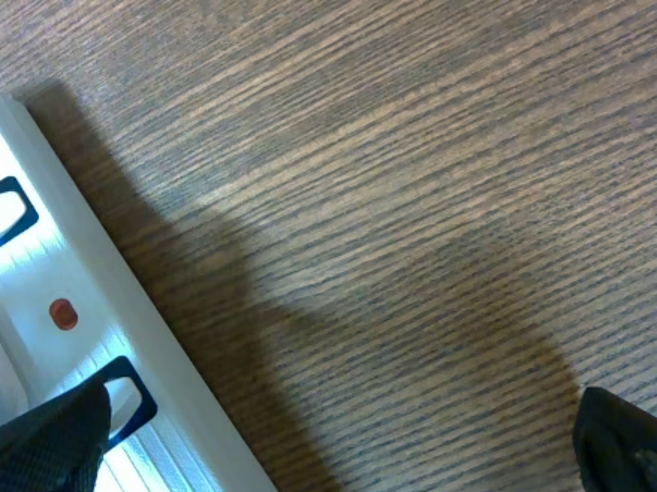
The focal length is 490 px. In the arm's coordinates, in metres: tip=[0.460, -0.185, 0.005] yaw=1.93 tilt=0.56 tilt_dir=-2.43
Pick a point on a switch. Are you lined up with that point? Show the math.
Switch: pixel (129, 403)
Going straight down, the gripper lands at: (357, 391)
Offset right in the picture ≈ -0.046 m
Offset up in the picture ≈ -0.001 m
Picture right, in the arm's axes = (cos(yaw), sin(yaw)) = (cos(1.93), sin(1.93)) = (-0.352, 0.936)
Picture up, in the arm's axes = (-sin(yaw), cos(yaw)) = (-0.936, -0.352)
Move = offset right × picture right + offset up × picture up = -0.046 × (-0.352, 0.936) + (-0.001) × (-0.936, -0.352) = (0.017, -0.043) m
Goal = tip + move = (0.460, -0.185) + (0.017, -0.043) = (0.477, -0.228) m
Distance to move = √(0.017² + (-0.043)²) = 0.046 m
Lined up (within 0.02 m)? 0.046 ≥ 0.02, so no
